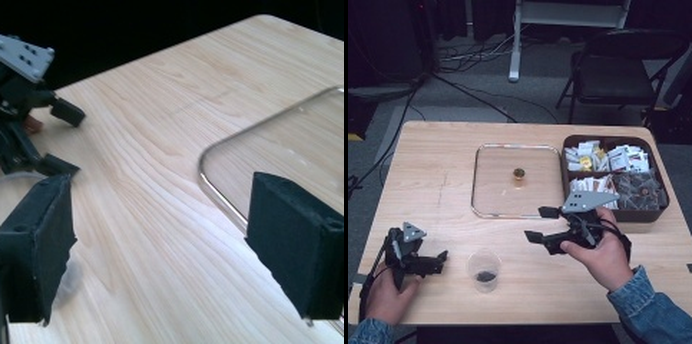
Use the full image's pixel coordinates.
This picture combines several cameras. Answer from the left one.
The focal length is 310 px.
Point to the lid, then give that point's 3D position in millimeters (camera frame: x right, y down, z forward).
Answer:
(297,144), at (133, -30, 353)

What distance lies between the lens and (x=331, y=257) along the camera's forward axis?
0.07 metres

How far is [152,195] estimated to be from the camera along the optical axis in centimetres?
30.9

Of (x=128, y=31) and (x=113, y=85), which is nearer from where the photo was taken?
(x=113, y=85)

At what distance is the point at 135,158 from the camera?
34.6 centimetres

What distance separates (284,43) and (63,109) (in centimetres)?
36.4

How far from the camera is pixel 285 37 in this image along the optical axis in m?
0.53

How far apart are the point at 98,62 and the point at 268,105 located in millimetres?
820

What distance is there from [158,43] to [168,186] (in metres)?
1.02

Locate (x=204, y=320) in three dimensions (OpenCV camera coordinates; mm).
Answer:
(23, 107, 229)

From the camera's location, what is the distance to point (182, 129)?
0.38 meters

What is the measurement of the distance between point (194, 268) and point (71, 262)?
104mm

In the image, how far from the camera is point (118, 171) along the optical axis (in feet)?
1.09

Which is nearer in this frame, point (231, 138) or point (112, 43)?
point (231, 138)

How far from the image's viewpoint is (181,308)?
0.23m

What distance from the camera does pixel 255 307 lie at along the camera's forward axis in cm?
23.5

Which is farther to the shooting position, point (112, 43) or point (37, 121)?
point (112, 43)

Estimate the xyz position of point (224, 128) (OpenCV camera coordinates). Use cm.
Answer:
(6.0, -5.1, 37.5)
